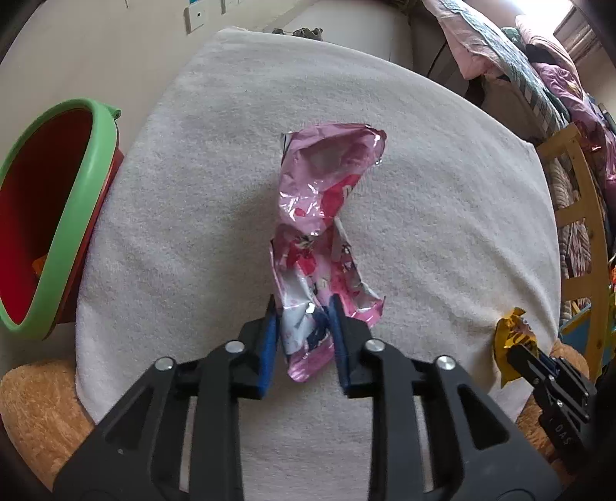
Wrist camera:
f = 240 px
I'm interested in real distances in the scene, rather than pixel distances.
**Between pixel (460, 98) and pixel (172, 159), what's the distance?**
33.9 cm.

**Give me the depth of pixel (172, 159).**
14.6 cm.

**Which is at less depth: pixel (293, 205) or pixel (451, 143)?**
Pixel (293, 205).

**Please report how much more distance separates the camera from pixel (460, 98) than from pixel (119, 128).**
7.0 cm.

**Next, the distance between pixel (119, 128) and pixel (293, 205).**
20.0 cm.

